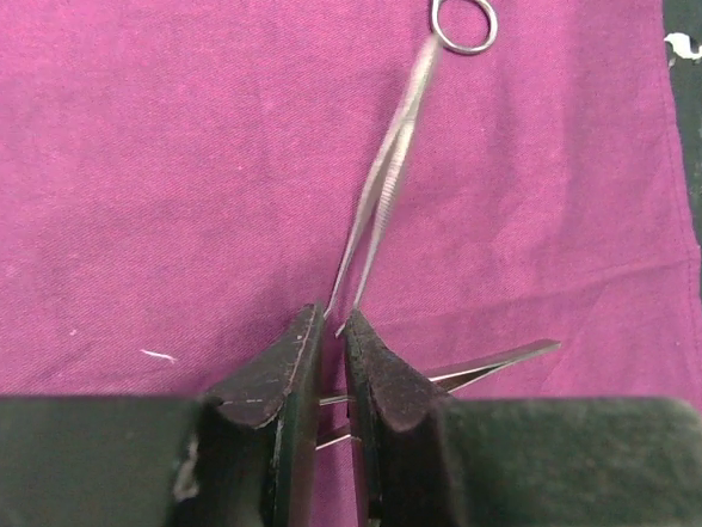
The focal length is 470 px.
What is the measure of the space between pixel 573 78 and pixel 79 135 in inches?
7.29

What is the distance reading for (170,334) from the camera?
0.135 metres

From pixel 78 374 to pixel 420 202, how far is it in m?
0.120

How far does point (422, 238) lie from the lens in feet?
0.550

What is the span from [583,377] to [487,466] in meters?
0.188

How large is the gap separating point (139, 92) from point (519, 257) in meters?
0.145

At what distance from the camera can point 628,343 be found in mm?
204

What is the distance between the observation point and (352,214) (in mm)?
158

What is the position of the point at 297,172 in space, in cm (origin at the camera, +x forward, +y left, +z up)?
(15.1, 1.7, 2.9)

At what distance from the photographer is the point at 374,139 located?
0.161 metres

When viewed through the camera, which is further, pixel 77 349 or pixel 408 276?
pixel 408 276

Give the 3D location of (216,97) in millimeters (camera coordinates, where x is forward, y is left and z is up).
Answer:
(142, 41, 51)

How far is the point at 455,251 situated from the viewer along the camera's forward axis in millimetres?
173

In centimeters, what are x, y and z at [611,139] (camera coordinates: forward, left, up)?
(20.2, -11.2, 5.3)

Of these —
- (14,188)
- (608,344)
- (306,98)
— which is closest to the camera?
(14,188)

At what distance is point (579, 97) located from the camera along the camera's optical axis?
195 millimetres

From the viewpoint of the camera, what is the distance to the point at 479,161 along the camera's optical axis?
0.579ft

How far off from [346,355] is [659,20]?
0.212m

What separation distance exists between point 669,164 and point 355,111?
0.503 ft

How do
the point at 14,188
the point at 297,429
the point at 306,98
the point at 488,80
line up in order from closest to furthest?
the point at 297,429 < the point at 14,188 < the point at 306,98 < the point at 488,80

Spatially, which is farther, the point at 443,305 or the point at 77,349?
the point at 443,305

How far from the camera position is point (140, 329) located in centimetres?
13.3

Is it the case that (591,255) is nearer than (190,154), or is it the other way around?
(190,154)
